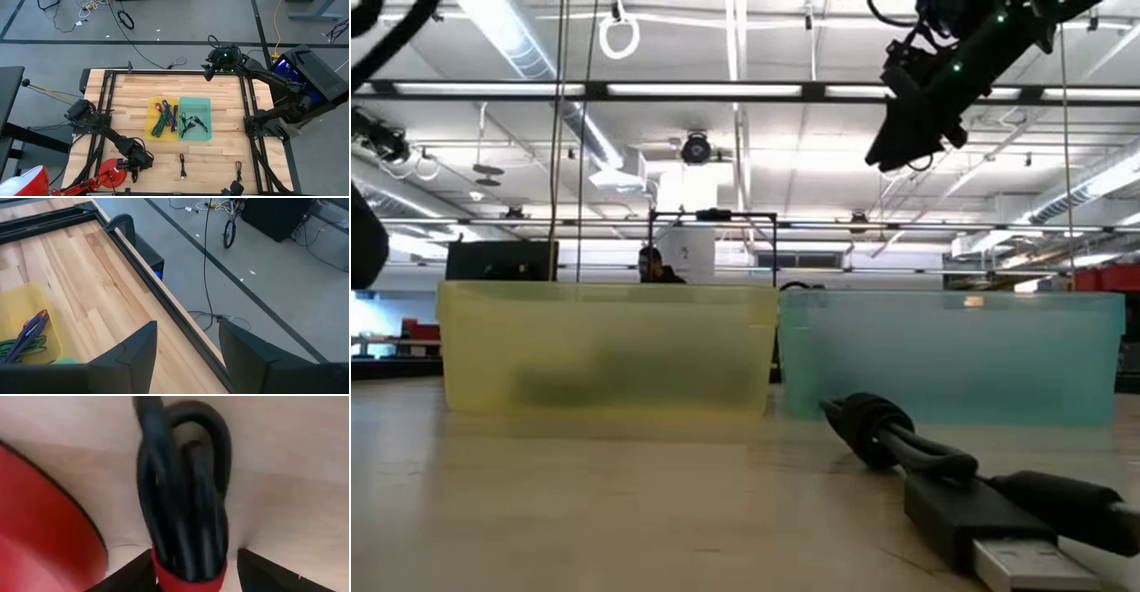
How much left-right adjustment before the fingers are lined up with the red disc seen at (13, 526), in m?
Approximately 0.072m to the left.
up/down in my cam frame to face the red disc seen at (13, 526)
Up, in its own frame.
